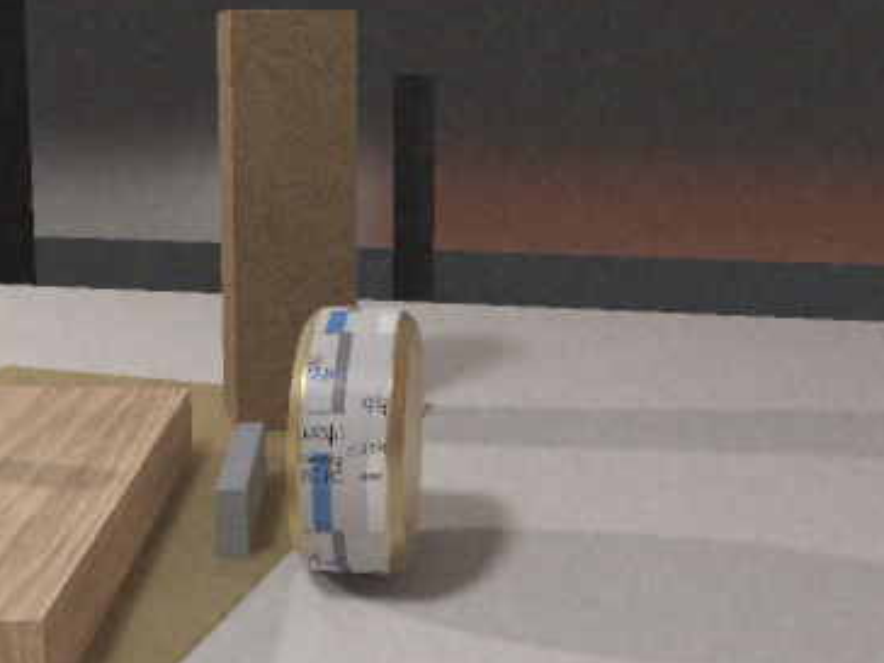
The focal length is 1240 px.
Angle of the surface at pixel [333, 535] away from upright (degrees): 26 degrees
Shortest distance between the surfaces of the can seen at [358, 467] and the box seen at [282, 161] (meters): 0.101 m
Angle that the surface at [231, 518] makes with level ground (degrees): 90 degrees
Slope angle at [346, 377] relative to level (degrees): 48 degrees
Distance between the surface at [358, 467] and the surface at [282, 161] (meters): 0.201 m
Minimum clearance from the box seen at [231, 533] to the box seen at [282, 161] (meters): 0.064 m
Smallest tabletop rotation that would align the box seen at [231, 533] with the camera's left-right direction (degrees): 87 degrees
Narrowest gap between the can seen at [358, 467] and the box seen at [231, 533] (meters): 0.019 m
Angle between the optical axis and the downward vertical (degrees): 77 degrees
